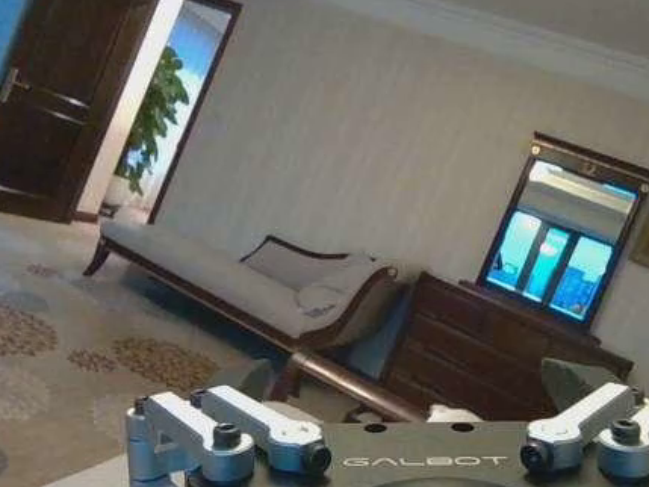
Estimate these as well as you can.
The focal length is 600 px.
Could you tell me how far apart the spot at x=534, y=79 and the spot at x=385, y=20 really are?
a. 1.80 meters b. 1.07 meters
b. 1.07 meters
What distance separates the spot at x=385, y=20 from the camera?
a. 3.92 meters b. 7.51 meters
a. 3.92 meters
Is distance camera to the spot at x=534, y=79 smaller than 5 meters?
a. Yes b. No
a. Yes
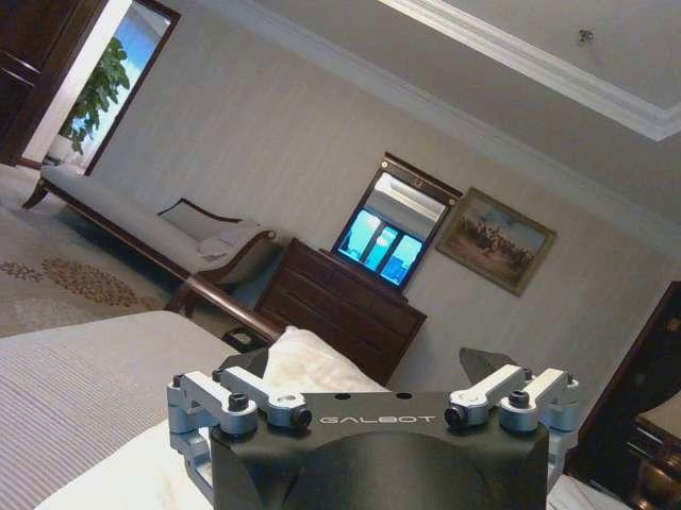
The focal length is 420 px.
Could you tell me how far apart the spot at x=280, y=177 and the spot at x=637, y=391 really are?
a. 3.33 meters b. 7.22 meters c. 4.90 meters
a. 3.33 meters
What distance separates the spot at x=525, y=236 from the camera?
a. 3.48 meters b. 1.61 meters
a. 3.48 meters
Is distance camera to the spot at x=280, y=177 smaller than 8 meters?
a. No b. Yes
b. Yes
